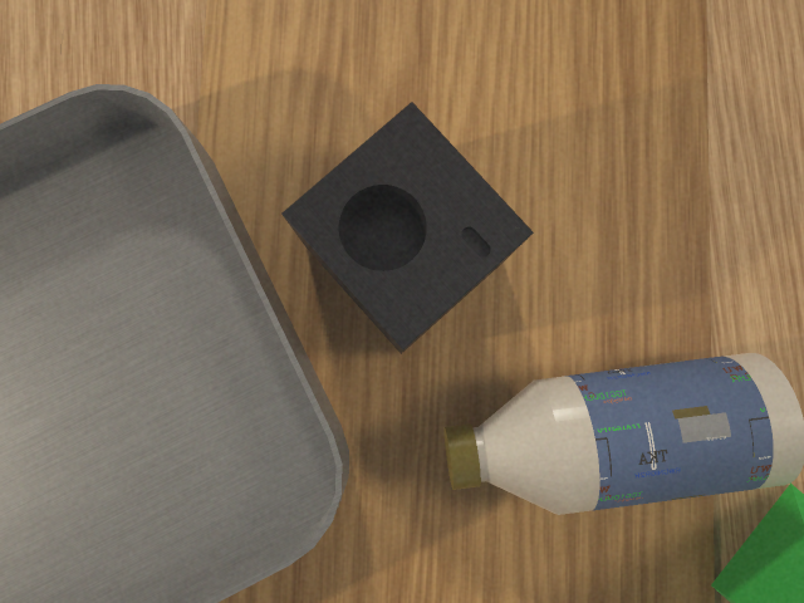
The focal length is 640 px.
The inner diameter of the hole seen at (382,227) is 3.8 centimeters.
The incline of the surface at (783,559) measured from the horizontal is 90 deg.
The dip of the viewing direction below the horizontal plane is 84 deg.
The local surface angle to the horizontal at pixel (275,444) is 0 deg.
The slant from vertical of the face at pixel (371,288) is 90 deg.
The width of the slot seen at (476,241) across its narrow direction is 0.7 centimeters.
